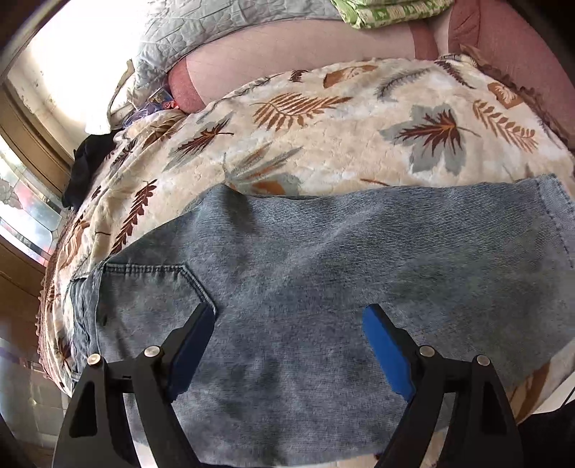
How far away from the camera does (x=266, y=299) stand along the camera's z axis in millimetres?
143

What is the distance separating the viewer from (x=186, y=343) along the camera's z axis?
0.253 ft

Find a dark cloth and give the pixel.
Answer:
(86,162)

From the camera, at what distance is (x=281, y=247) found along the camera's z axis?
0.171 m

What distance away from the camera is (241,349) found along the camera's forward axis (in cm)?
13.2

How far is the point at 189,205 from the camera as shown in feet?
0.857

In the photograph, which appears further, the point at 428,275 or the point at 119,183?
the point at 119,183

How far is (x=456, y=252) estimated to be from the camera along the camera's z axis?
0.413 ft

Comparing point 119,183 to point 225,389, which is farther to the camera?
point 119,183

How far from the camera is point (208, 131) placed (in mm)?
357

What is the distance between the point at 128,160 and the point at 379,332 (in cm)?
59.9

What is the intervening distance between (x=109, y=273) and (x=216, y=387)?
0.487 ft

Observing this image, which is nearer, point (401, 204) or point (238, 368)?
point (238, 368)

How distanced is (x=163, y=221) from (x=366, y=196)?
24.9 centimetres

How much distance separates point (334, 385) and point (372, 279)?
0.239ft

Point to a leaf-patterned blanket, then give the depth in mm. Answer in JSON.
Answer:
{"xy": [323, 144], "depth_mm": 243}

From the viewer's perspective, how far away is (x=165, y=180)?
1.028ft

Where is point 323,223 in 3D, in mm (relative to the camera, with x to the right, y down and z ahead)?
(29, -19, 174)

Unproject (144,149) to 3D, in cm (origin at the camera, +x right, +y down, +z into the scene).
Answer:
(-35.4, -24.4, 42.5)
